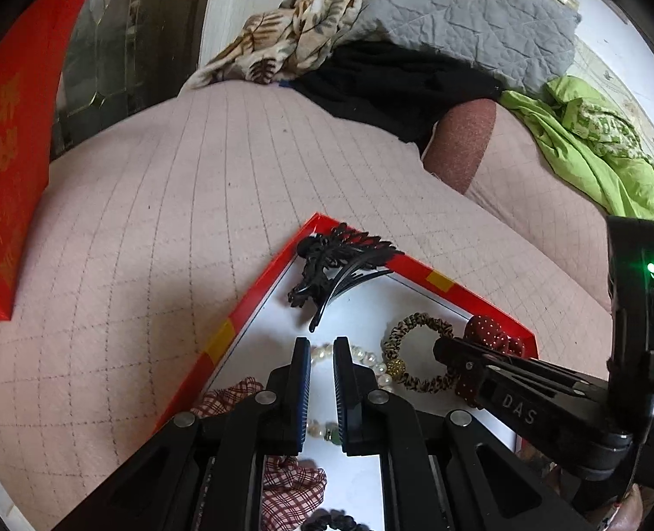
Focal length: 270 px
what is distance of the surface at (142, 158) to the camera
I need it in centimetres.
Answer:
26.8 centimetres
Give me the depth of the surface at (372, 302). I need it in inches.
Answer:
8.3 inches
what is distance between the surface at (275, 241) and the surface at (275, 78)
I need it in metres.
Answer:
0.523 metres
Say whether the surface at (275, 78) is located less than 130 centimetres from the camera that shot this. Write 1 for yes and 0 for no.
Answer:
1
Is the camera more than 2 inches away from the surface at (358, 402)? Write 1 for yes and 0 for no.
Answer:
1
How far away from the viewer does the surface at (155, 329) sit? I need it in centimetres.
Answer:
15.0 centimetres
